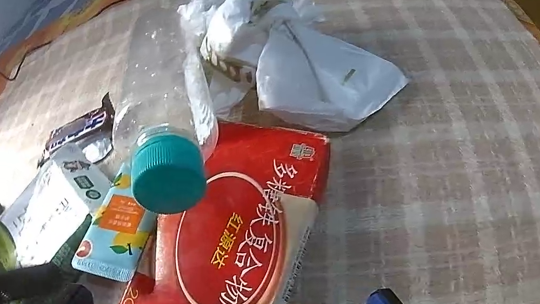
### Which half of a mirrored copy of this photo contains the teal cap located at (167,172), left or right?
Right

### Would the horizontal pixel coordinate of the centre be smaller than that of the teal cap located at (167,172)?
No

